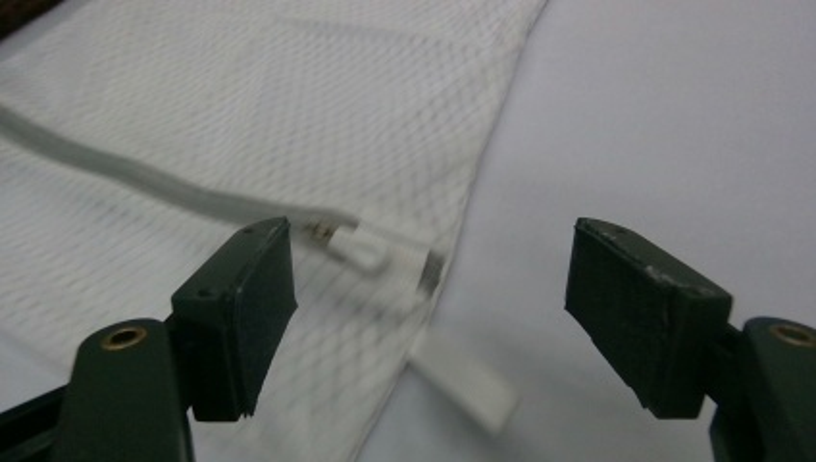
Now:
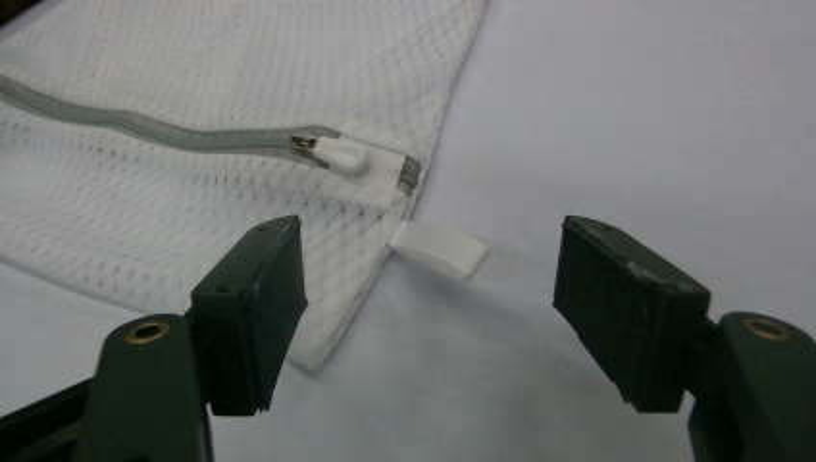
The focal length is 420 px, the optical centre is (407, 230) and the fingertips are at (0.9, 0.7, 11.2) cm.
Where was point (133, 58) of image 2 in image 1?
[139, 93]
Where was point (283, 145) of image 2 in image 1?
[297, 227]
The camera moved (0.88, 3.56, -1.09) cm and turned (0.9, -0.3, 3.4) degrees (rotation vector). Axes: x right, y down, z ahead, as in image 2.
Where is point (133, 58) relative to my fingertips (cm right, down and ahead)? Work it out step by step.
Same point in image 1: (139, 93)
Lens distortion: small
Without the rotation = (139, 93) rotated by (-0.9, 0.3, -3.4) degrees = (136, 117)
Parallax in y = 117 − 58 = 59 px
Pixels from centre = 117 − 230 = -113 px
Depth = (focal length × move down − pixels from centre × move ahead) ÷ parallax = (420 × 3.56 − (-113) × (-1.09)) ÷ 59 = (1495.2 − 123.17) ÷ 59 = 1372.03 ÷ 59 = 23.3 cm
Right of the camera ≈ -15.3 cm
Down from the camera ≈ -9.7 cm
Offset = (right, down, depth) − fingertips = (-15.3, -9.7, 23.3) − (0.9, 0.7, 11.2) = (-16.2, -10.4, 12.1) cm
Between the fingers? no
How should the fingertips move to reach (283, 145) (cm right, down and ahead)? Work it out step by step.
Same point in image 1: (297, 227)
Lens distortion: small
Without the rotation = (297, 227) rotated by (-0.9, 0.3, -3.4) degrees = (300, 240)
Parallax in y = 240 − 145 = 95 px
Pixels from centre = 240 − 230 = 10 px
Depth = (focal length × move down − pixels from centre × move ahead) ÷ parallax = (420 × 3.56 − 10 × (-1.09)) ÷ 95 = (1495.2 − (-10.9)) ÷ 95 = 1506.1 ÷ 95 = 15.9 cm
Right of the camera = (x − centre x) × depth ÷ focal length = (283 − 407) × 15.9 ÷ 420 = -4.7 cm
Down from the camera = (y − centre y) × depth ÷ focal length = (145 − 230) × 15.9 ÷ 420 = -3.2 cm
Offset = (right, down, depth) − fingertips = (-4.7, -3.2, 15.9) − (0.9, 0.7, 11.2) = (-5.6, -3.9, 4.7) cm
Between the fingers? no
